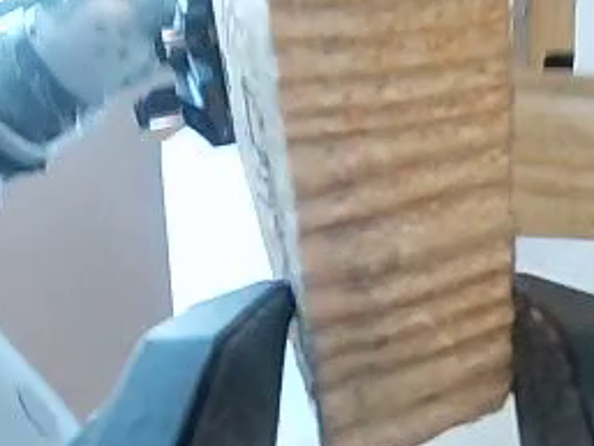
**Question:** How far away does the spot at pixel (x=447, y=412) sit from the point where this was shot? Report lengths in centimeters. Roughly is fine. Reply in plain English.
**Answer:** About 9 centimeters from the camera.

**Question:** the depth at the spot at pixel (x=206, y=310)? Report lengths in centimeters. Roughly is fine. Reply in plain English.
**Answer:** That's 9 centimeters.

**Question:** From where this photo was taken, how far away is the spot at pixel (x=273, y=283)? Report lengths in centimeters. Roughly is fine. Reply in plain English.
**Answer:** I'd say 10 centimeters.

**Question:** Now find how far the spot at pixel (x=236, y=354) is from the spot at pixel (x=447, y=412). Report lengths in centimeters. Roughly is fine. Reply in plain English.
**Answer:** Just about 3 centimeters.

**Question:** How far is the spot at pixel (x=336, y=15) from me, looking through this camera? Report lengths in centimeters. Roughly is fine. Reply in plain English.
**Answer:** That's 8 centimeters.

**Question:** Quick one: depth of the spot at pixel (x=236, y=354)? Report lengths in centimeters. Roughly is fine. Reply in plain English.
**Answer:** It's about 8 centimeters away.

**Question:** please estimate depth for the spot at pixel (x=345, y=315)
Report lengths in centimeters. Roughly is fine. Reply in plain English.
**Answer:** I'd estimate 9 centimeters.

